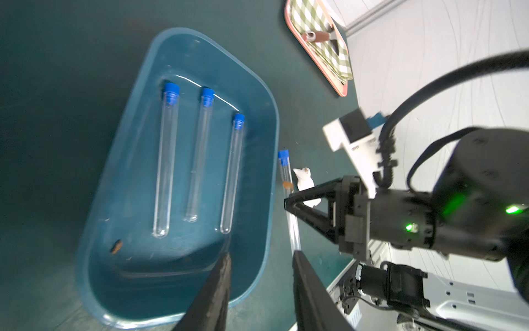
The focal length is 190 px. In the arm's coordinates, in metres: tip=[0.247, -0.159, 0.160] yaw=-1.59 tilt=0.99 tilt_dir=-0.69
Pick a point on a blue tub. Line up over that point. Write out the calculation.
Blue tub: at (123, 200)
Going straight down, the gripper lands at: (168, 236)
Offset right in the image ≈ -0.044 m
Offset up in the image ≈ 0.034 m
Image right, in the arm's axes = (cos(yaw), sin(yaw)) = (cos(-1.59), sin(-1.59)) = (-0.019, -1.000)
Image up, in the arm's axes = (-sin(yaw), cos(yaw)) = (1.000, -0.019)
Move = offset right × image right + offset up × image up = -0.044 × (-0.019, -1.000) + 0.034 × (1.000, -0.019) = (0.035, 0.043) m
New position = tip + move = (0.247, -0.159) + (0.035, 0.043) = (0.282, -0.116) m
Length of the move = √(0.035² + 0.043²) = 0.055 m
Lined up to begin with (within 0.02 m)? 0.055 ≥ 0.02, so no
